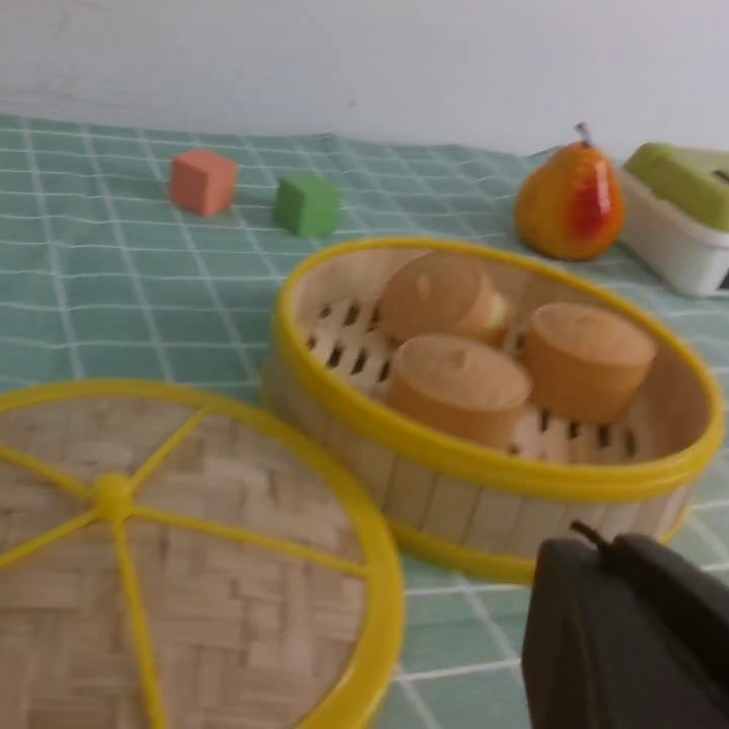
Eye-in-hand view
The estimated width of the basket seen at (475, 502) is 0.197 m.
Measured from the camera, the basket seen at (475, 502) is 0.375 m away.
